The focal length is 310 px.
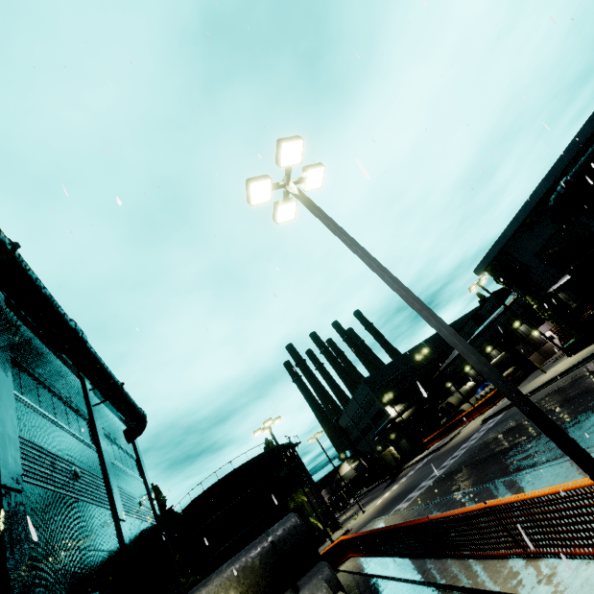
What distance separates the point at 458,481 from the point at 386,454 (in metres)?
35.6

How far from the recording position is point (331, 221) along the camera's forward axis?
7576 mm

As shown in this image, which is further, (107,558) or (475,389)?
(475,389)

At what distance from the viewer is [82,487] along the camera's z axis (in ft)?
38.1

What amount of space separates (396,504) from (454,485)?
1050cm

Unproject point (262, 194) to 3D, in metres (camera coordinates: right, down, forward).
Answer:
(-0.92, -2.81, 8.33)

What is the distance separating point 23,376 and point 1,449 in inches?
174

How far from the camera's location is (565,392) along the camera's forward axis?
18.4m

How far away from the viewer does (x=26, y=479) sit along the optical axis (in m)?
8.52

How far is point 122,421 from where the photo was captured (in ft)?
72.0

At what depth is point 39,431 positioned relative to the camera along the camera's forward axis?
33.9 feet

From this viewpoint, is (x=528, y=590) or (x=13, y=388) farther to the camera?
(x=13, y=388)

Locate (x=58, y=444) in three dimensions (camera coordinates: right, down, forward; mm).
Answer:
(-8650, 5330, 11186)

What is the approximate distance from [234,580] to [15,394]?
9385 millimetres

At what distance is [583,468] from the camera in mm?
4465

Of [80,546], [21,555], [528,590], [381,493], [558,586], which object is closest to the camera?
[558,586]

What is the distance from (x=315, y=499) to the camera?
39376 mm

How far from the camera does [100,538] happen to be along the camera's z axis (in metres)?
11.3

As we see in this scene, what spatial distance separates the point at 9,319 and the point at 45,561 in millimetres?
8345

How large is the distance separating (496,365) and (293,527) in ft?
127

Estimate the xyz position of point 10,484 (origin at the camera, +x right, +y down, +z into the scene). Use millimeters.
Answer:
(-6893, 4483, 7427)

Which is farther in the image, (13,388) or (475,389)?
(475,389)

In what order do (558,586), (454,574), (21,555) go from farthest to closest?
(454,574)
(21,555)
(558,586)
